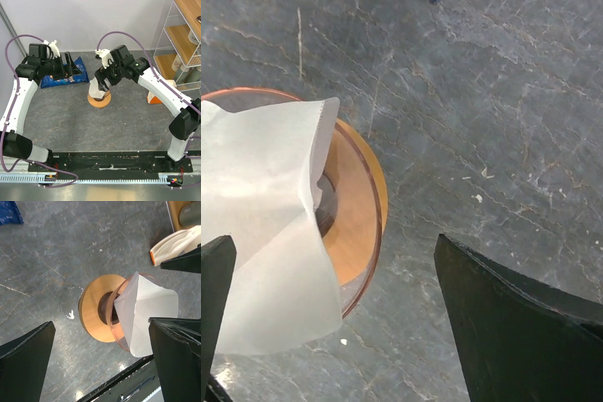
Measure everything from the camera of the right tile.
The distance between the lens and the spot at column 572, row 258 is 15.0 in.
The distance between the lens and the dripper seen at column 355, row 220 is 8.6 in.
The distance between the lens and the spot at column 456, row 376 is 15.3 in.
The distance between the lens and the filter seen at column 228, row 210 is 5.0 in.
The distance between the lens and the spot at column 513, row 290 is 3.7 in.
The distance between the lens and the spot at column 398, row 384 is 15.3 in.
